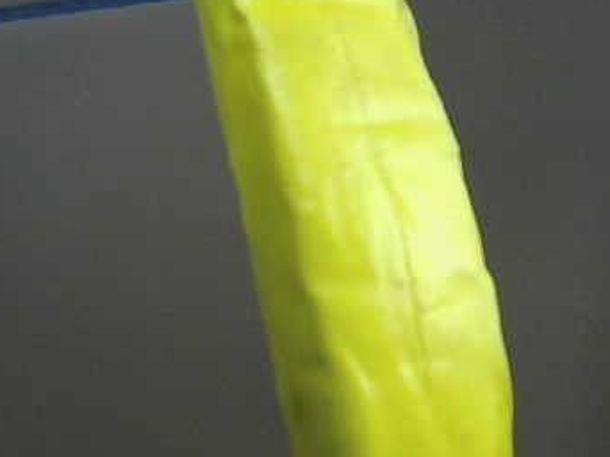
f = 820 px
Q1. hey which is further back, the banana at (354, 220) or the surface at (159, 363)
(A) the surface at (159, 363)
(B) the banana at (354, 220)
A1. (A)

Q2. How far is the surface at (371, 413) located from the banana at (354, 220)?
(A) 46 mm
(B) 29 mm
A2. (B)

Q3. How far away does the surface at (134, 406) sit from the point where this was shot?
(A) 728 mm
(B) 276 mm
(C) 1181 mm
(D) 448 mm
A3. (D)

